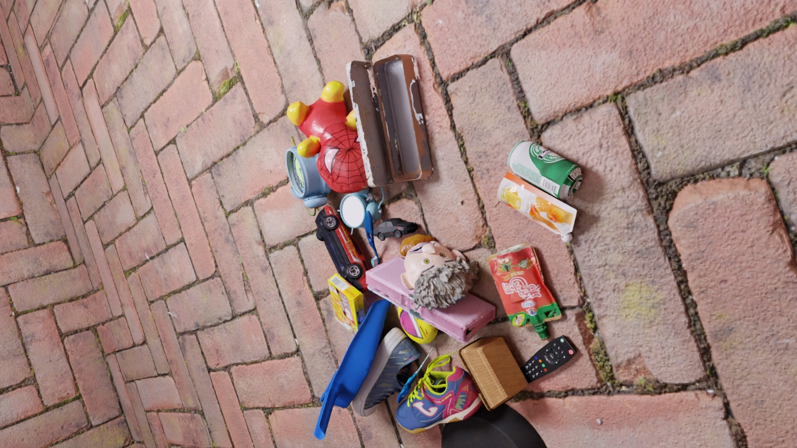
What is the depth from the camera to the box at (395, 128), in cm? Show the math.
Edges: (381, 59), (401, 182)
Physical size across the view: about 21.4 cm
Apparent size = sqrt((401 - 381)^2 + (182 - 59)^2) = 125 px
Focal length: about 570 px
Distance from the camera = focal length * physical size / apparent size = 570 * 21.4 / 125 = 97.6 cm
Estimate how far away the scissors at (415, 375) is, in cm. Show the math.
Edges: (431, 348), (397, 403)
Physical size across the view: about 11.9 cm
Apparent size = sqrt((431 - 397)^2 + (403 - 348)^2) = 65 px
Distance from the camera = focal length * physical size / apparent size = 570 * 11.9 / 65 = 104.4 cm
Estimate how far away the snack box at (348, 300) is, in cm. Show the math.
Edges: (341, 276), (352, 333)
Physical size across the view: about 11.9 cm
Apparent size = sqrt((352 - 341)^2 + (333 - 276)^2) = 58 px
Distance from the camera = focal length * physical size / apparent size = 570 * 11.9 / 58 = 116.9 cm
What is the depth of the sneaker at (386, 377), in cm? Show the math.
Edges: (406, 336), (362, 416)
Physical size across the view: about 18.2 cm
Apparent size = sqrt((406 - 362)^2 + (416 - 336)^2) = 91 px
Distance from the camera = focal length * physical size / apparent size = 570 * 18.2 / 91 = 114.0 cm
